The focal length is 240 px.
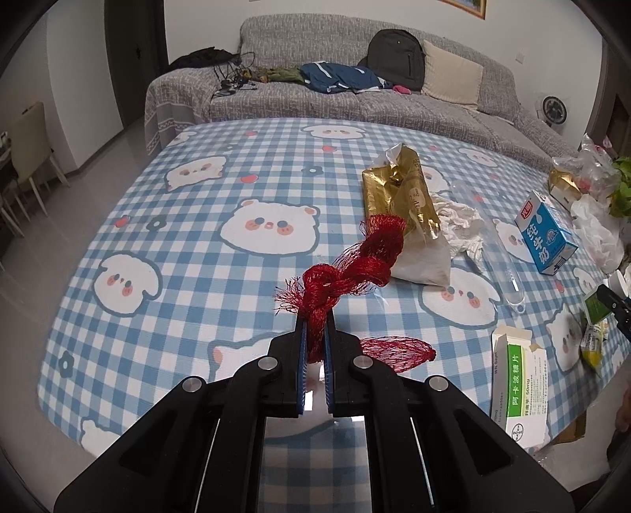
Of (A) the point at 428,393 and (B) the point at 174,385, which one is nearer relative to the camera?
(A) the point at 428,393

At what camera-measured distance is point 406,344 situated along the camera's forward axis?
12.2 cm

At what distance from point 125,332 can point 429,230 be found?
0.878 feet

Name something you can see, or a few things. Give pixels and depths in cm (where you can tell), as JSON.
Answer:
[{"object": "gold bag", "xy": [406, 197], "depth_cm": 18.9}, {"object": "desk", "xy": [177, 236], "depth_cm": 23.5}, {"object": "red mesh net", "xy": [347, 272]}]

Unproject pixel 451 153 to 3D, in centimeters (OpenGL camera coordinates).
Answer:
(28.5, 21.8, -40.8)

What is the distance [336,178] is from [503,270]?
243 mm

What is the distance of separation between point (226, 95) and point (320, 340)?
1.054 meters

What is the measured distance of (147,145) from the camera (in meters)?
0.811

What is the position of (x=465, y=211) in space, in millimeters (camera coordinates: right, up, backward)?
(168, 53, -227)

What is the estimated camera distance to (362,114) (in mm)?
784

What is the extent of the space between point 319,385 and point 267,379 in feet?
0.319

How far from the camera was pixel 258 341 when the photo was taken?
17.2cm

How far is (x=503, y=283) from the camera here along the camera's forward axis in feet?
0.692

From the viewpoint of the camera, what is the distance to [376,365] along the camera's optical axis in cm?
7.5

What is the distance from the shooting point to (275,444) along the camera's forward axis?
4.88 inches

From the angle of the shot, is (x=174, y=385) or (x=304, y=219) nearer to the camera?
(x=174, y=385)

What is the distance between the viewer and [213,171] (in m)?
0.318

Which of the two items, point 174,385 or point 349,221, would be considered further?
point 349,221
